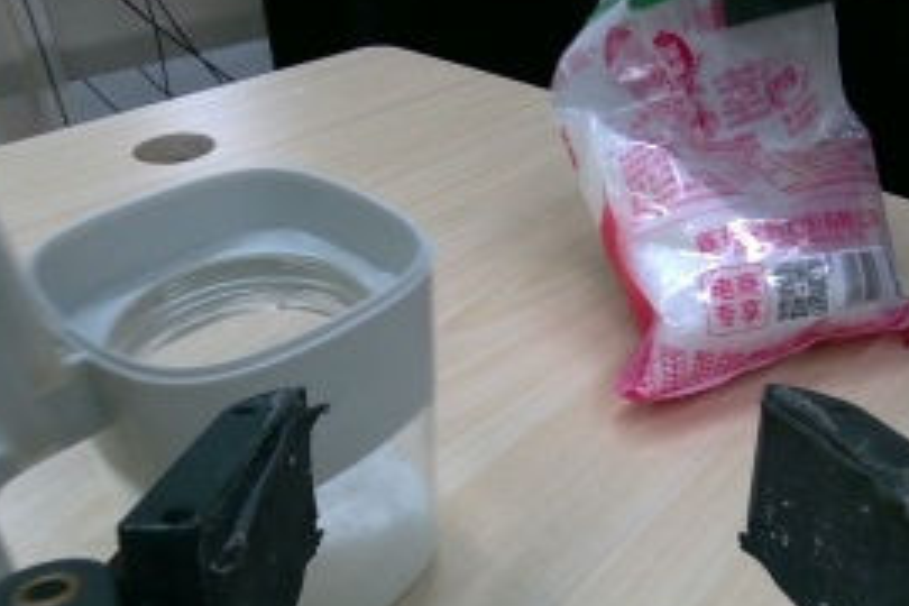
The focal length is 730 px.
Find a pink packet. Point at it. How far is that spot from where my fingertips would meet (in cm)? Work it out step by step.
Where the fingertips would meet: at (540, 429), depth ~ 11.4 cm
Pink packet: at (712, 132), depth ~ 29.2 cm
Ahead = object depth - fingertip depth = 29.2 - 11.4 = 17.8 cm
Right of the fingertips ~ 8.4 cm
Down from the fingertips ~ -10.7 cm
Total distance = sqrt(ahead**2 + right**2 + down**2) = sqrt(17.8**2 + 8.4**2 + (-10.7)**2) = 22.4 cm
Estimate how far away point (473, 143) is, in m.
0.474
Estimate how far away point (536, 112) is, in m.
0.518
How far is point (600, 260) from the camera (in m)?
0.359
